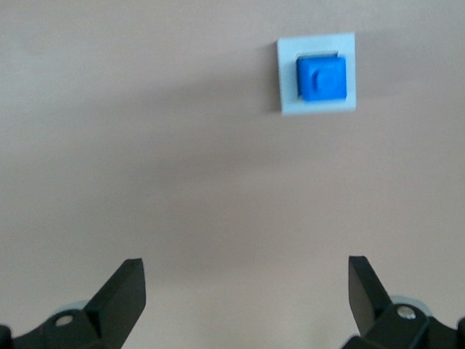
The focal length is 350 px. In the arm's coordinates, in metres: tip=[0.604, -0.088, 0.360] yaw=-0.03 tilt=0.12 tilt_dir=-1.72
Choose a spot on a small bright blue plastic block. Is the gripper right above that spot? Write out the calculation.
Small bright blue plastic block: at (322, 75)
Where the gripper would land: (269, 112)
Error right in the image ≈ 0.064 m
Error up in the image ≈ 0.060 m
Image right, in the arm's axes = (cos(yaw), sin(yaw)) = (cos(-0.03), sin(-0.03)) = (1.000, -0.030)
Image up, in the arm's axes = (-sin(yaw), cos(yaw)) = (0.030, 1.000)
Move = error right * image right + error up * image up = 0.064 * (1.000, -0.030) + 0.060 * (0.030, 1.000) = (0.066, 0.058) m
Target = tip + move = (0.604, -0.088) + (0.066, 0.058) = (0.670, -0.030) m
Length of the move = sqrt(0.066^2 + 0.058^2) = 0.088 m
Lined up (within 0.02 m)? 0.088 >= 0.02, so no
